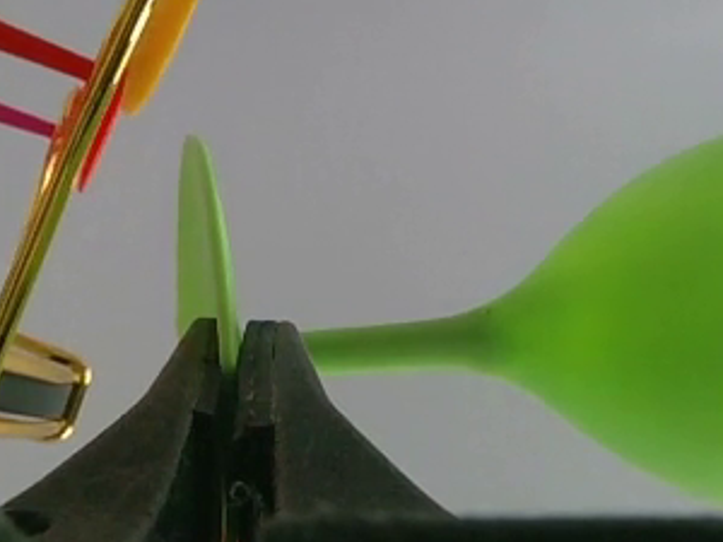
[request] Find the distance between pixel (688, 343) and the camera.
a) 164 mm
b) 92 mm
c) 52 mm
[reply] a
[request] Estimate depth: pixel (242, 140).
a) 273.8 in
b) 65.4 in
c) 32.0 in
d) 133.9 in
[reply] c
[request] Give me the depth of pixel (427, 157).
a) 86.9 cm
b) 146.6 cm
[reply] a
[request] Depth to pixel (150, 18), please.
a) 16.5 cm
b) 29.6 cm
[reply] a
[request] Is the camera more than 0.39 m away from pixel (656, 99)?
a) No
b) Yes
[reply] b
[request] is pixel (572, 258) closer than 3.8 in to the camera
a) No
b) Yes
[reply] a
